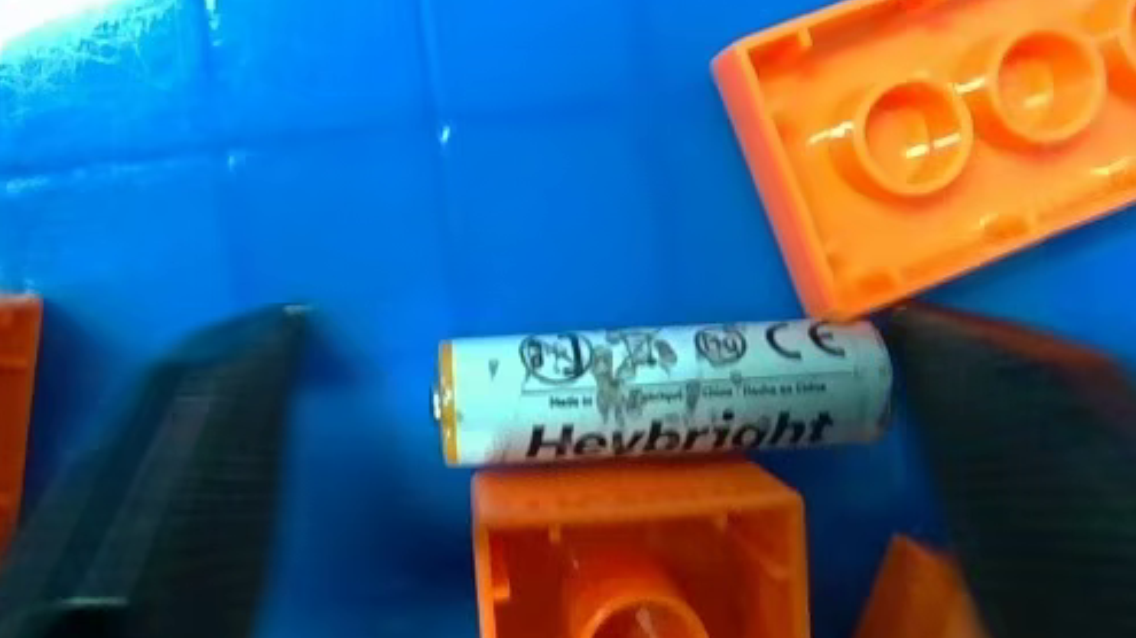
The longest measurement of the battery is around 0.05 m.
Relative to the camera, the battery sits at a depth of 0.10 m.
